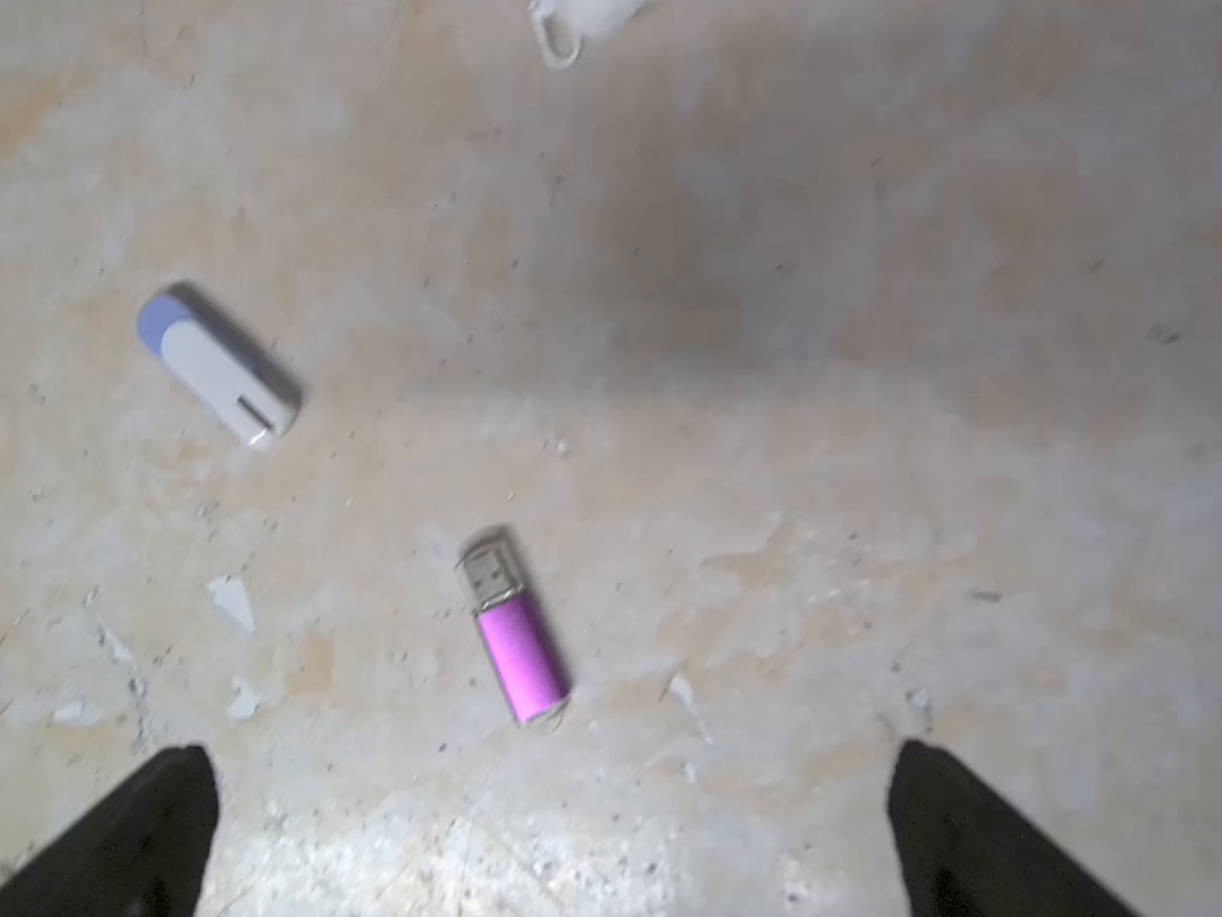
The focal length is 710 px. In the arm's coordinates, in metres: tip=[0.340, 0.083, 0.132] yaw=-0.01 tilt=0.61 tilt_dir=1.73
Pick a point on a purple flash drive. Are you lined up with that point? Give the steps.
Purple flash drive: at (509, 622)
Spot straight below the gripper: (583, 632)
Offset right in the image: about -0.022 m
Offset up in the image: about 0.004 m
Image right, in the arm's axes = (cos(yaw), sin(yaw)) = (cos(-0.01), sin(-0.01)) = (1.000, -0.010)
Image up, in the arm's axes = (-sin(yaw), cos(yaw)) = (0.010, 1.000)
Move = offset right * image right + offset up * image up = -0.022 * (1.000, -0.010) + 0.004 * (0.010, 1.000) = (-0.022, 0.004) m
Target = tip + move = (0.340, 0.083) + (-0.022, 0.004) = (0.318, 0.087) m
Distance to move = sqrt((-0.022)^2 + 0.004^2) = 0.022 m
Lined up (within 0.02 m)? 0.022 >= 0.02, so no
